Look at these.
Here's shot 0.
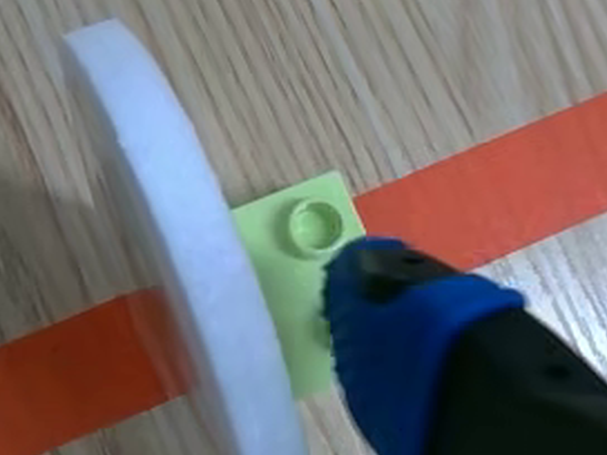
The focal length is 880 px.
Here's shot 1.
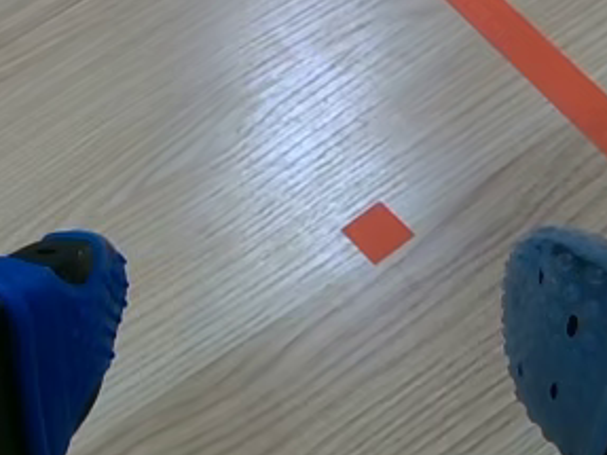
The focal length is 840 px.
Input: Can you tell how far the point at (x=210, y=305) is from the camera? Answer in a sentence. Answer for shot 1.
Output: Measured from the camera, the point at (x=210, y=305) is 308 mm away.
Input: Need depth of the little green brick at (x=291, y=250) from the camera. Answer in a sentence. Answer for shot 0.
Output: From where the picture was taken, the little green brick at (x=291, y=250) is about 154 mm away.
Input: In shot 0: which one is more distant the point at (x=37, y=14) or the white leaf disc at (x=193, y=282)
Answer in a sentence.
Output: Depth comparison of the point at (x=37, y=14) and the white leaf disc at (x=193, y=282): the farther is the point at (x=37, y=14).
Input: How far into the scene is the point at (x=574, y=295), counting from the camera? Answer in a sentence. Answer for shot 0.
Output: The point at (x=574, y=295) is at a depth of 162 mm.
